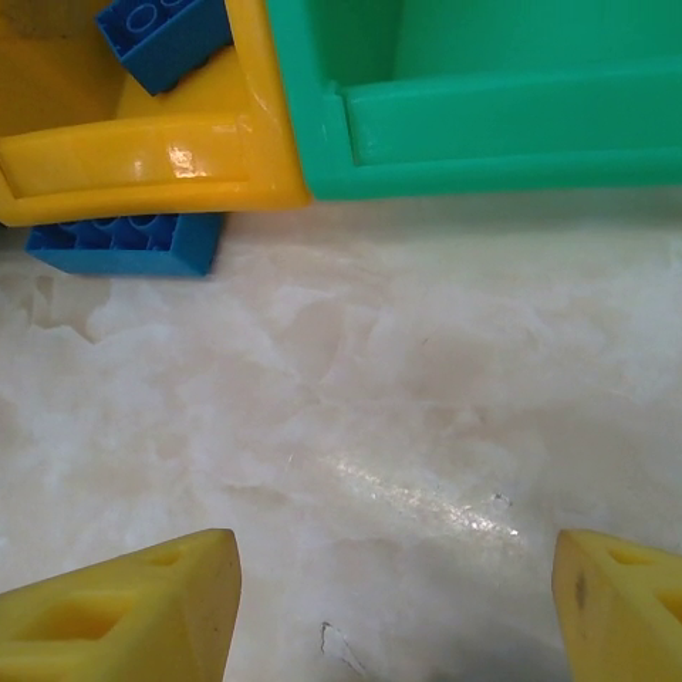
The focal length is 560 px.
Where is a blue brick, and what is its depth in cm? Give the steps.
Pixel: (168, 34)
Edge pixels: (110, 47), (223, 47)
Span in pixels = 223 - 110 = 113 px
Physical span ≈ 4.1 cm
Distance from the camera = focal length × physical span / span in pixels = 560 × 4.1 / 113 = 20.3 cm
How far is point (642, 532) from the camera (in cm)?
13.7
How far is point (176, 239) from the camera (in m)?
0.18
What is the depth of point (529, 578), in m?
0.14
